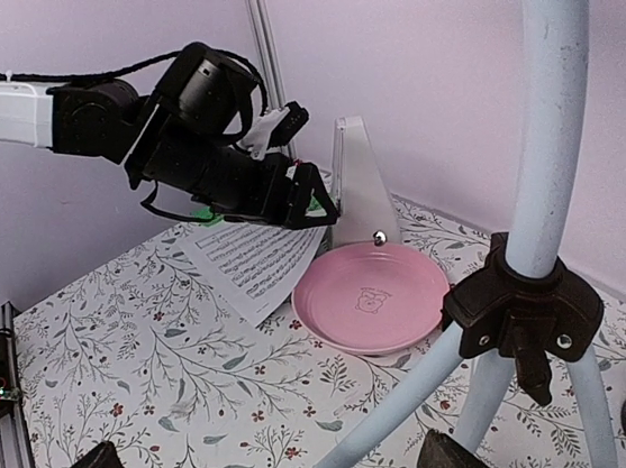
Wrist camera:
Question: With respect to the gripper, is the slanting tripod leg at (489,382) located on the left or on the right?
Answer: For the slanting tripod leg at (489,382), it's right.

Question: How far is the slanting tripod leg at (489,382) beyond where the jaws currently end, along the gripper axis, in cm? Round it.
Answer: Something like 5 centimetres.

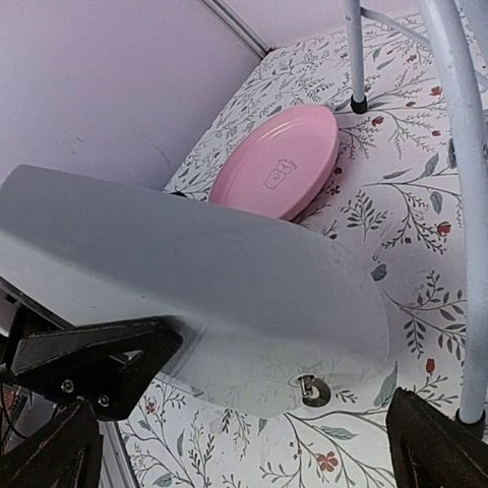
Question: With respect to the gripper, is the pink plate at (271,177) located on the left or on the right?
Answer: For the pink plate, it's right.

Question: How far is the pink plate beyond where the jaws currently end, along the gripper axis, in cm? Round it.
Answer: Something like 35 centimetres.

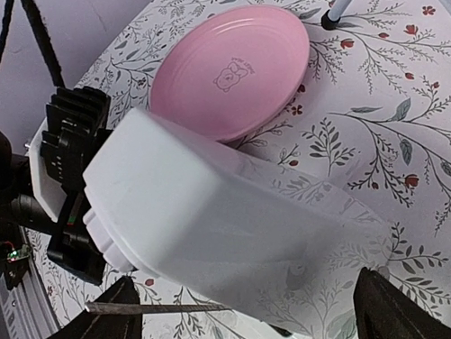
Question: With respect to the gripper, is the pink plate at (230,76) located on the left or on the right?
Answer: For the pink plate, it's left.

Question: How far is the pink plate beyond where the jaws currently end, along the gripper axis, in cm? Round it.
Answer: Something like 29 centimetres.

